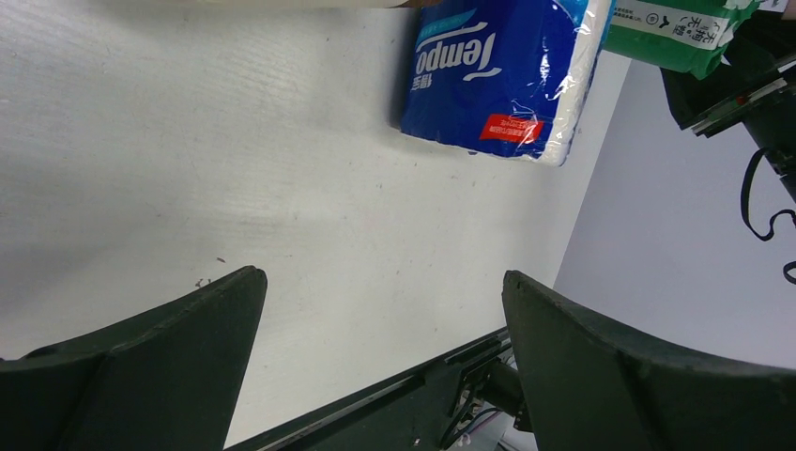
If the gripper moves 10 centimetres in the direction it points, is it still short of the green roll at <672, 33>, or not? Yep.
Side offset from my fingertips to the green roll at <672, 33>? Right 19.7 centimetres.
